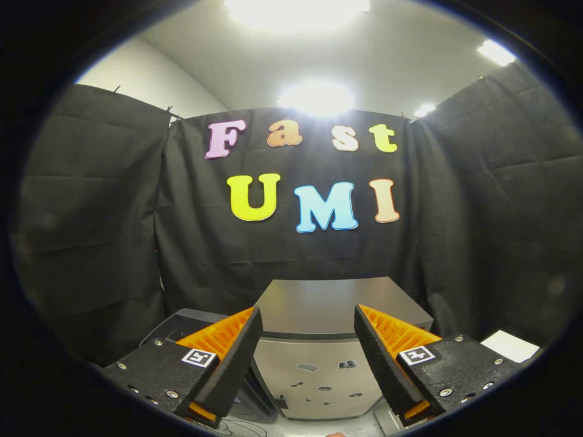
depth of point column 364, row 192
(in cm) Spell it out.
Seventy-six centimetres.
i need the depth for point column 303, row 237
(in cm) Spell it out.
Seventy-five centimetres.
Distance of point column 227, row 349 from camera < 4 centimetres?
No.
